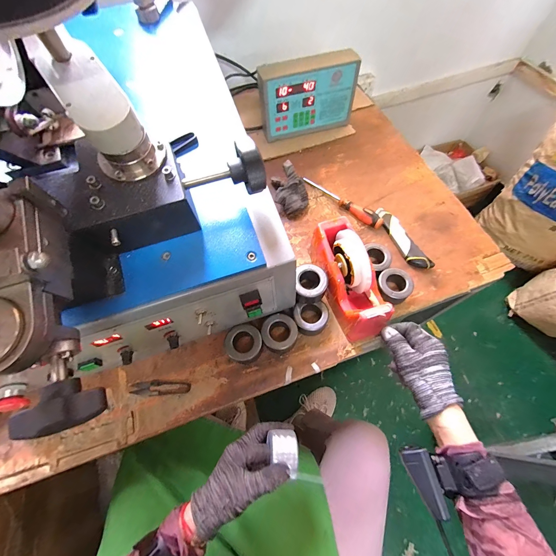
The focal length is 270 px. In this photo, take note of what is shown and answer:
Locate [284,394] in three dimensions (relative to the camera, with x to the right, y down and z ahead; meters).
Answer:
(0.026, 0.448, 1.025)

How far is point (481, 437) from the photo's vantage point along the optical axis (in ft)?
3.213

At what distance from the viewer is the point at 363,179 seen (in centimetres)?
63.9

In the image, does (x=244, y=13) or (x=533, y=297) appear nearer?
(x=244, y=13)

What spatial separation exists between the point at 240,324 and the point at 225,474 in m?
0.206

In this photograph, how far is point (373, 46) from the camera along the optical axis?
83.9 cm

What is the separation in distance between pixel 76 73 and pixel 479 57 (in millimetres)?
1355

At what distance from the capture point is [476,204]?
1.303 m

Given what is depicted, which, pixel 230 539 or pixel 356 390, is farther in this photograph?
pixel 356 390

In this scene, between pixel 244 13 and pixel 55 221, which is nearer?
pixel 55 221

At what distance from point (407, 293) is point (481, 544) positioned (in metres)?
0.317

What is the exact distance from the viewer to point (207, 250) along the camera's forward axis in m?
0.337

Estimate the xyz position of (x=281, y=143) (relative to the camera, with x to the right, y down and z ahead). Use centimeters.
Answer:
(0.9, -34.9, 69.3)

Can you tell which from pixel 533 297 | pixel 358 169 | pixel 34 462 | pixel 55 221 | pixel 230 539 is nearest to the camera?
pixel 55 221

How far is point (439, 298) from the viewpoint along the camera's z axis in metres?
0.504

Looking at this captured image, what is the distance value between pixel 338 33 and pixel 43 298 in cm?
99.3

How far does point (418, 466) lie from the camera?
1.034ft

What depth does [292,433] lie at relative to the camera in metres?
0.374

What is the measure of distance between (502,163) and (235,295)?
1555mm

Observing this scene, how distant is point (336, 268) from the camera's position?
1.461ft

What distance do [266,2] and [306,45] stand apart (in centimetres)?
15.8

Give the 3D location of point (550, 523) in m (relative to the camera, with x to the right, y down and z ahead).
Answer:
(0.886, 0.797, 0.868)

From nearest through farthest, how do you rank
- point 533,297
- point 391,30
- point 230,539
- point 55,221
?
point 55,221, point 230,539, point 391,30, point 533,297
